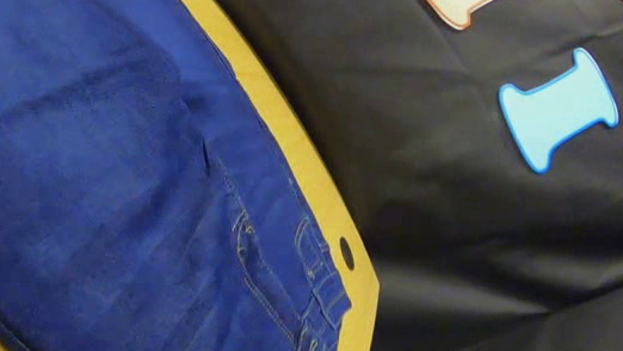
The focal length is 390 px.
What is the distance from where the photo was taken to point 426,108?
62.0 centimetres

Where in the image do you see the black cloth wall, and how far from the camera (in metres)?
(464, 180), 0.659 metres

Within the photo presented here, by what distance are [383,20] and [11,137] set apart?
0.59 meters

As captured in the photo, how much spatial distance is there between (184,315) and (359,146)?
0.55m

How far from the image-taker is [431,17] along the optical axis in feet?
1.87

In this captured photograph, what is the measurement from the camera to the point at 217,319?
0.21 meters

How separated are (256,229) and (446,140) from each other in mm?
451

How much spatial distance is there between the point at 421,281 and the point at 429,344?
191 mm

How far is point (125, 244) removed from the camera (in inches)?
6.69

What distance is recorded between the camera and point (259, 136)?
43.3 cm

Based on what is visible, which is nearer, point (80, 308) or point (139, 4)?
point (80, 308)

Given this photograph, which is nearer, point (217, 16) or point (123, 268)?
point (123, 268)

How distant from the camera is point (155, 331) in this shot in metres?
0.16

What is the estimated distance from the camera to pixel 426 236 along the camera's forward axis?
28.84 inches

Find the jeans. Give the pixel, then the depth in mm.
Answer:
(59, 145), 155 mm

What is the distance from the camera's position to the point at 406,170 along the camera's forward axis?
0.68 meters

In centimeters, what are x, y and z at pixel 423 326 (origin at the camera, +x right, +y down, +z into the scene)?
(28.3, 36.0, 79.1)

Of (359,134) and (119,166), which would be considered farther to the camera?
(359,134)

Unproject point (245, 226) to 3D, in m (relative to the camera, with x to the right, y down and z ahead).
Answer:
(-0.051, 0.045, 0.293)
